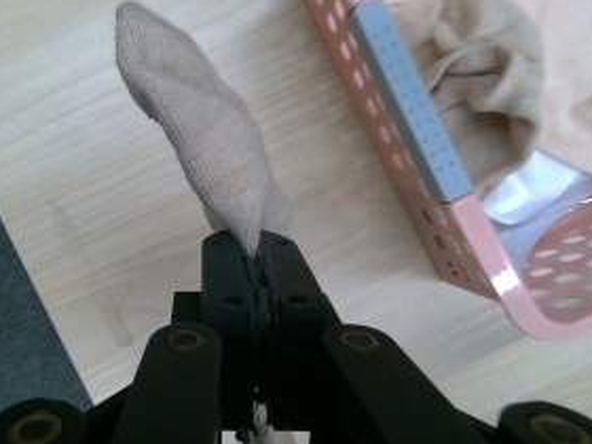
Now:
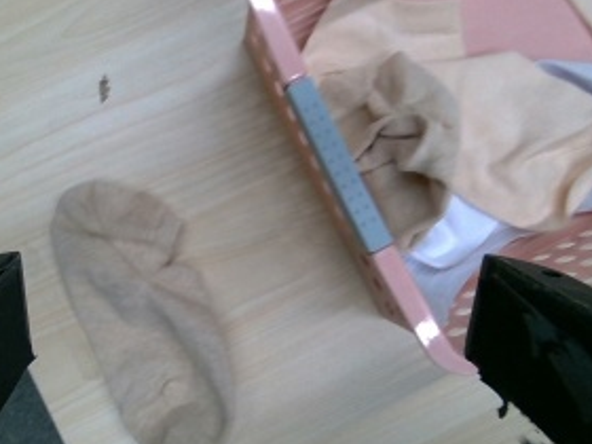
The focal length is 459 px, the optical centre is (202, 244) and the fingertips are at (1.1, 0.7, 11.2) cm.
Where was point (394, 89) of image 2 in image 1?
[466, 20]
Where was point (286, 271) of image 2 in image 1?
[335, 229]
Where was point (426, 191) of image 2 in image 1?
[504, 134]
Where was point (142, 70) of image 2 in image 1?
[178, 8]
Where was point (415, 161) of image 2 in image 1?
[495, 98]
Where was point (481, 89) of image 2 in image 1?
[565, 19]
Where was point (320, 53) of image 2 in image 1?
out of view
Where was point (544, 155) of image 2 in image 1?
out of view
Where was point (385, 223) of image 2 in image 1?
[465, 168]
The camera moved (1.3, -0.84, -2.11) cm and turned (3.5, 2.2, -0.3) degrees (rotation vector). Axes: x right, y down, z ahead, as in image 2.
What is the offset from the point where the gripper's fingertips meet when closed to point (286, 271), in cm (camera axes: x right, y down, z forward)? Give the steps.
Match in image 1: (335, 229)
Lens distortion: small
Corrected for the turn = (335, 229) rotated by (-3.5, -2.2, 0.3) degrees = (316, 258)
Parallax in x = 316 - 286 = 30 px
Pixels from centre = 316 - 202 = 114 px
Depth = (focal length * move right - pixels from centre * move ahead) / parallax = (459 * 1.3 - 114 * (-2.11)) / 30 = (596.7 - (-240.54)) / 30 = 837.24 / 30 = 27.9 cm
Right of the camera = (x - centre x) * depth / focal length = (286 - 202) * 27.9 / 459 = 5.1 cm
Down from the camera = (y - centre y) * depth / focal length = (271 - 244) * 27.9 / 459 = 1.6 cm
From the fingertips = (right, down, depth) - fingertips = (5.1, 1.6, 27.9) - (1.1, 0.7, 11.2) = (4.0, 0.9, 16.7) cm
Between the fingers? no
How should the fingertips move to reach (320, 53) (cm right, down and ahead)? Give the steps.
Match in image 1: out of view, so can't triangulate
Depth ≈ 26.7 cm
Right of the camera = (x - centre x) * depth / focal length = (320 - 202) * 26.7 / 459 = 6.9 cm
Down from the camera = (y - centre y) * depth / focal length = (53 - 244) * 26.7 / 459 = -11.1 cm
From the fingertips = (right, down, depth) - fingertips = (6.9, -11.1, 26.7) - (1.1, 0.7, 11.2) = (5.8, -11.8, 15.5) cm
Between the fingers? no
